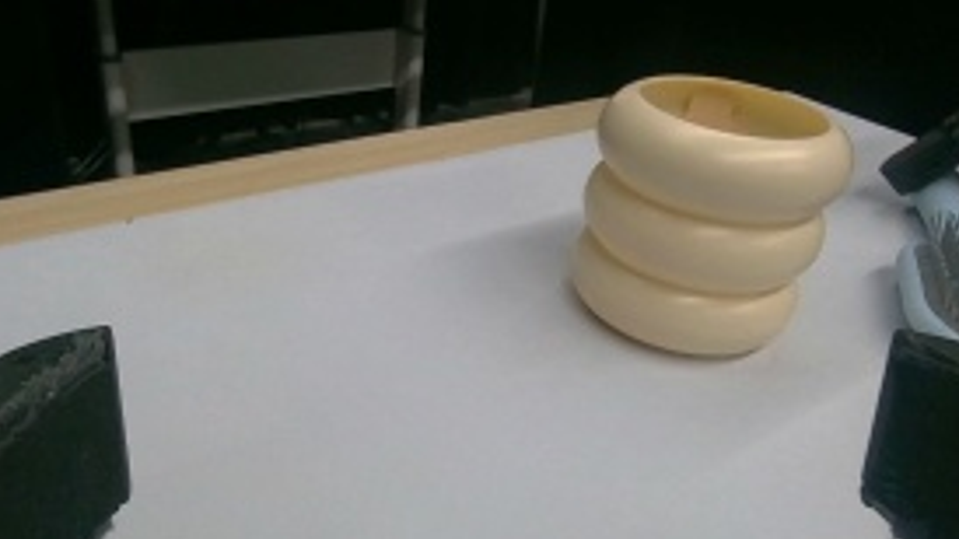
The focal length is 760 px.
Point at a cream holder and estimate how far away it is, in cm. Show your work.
Position in the image: (719, 176)
Edges: (585, 191), (821, 241)
Span in pixels = sqrt((821 - 585)^2 + (241 - 191)^2) = 241 px
Actual span ≈ 9.7 cm
Distance = focal length * actual span / span in pixels = 760 * 9.7 / 241 = 30.6 cm
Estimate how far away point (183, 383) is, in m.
0.291
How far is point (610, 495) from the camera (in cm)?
26.2
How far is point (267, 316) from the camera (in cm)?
33.2
